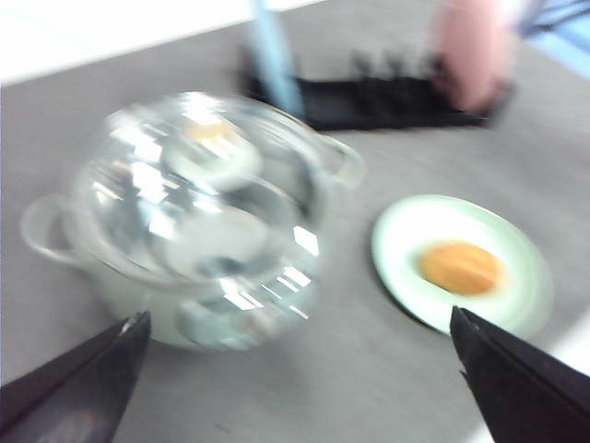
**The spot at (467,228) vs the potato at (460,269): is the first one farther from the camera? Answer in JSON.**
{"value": true}

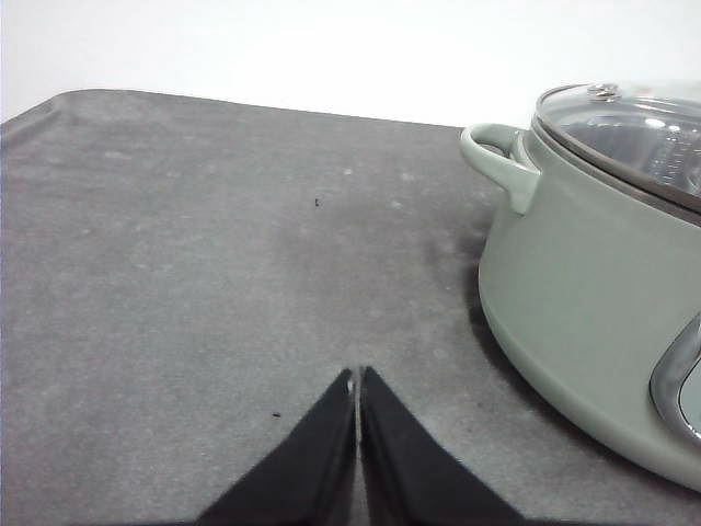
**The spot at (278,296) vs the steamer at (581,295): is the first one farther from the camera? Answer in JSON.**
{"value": true}

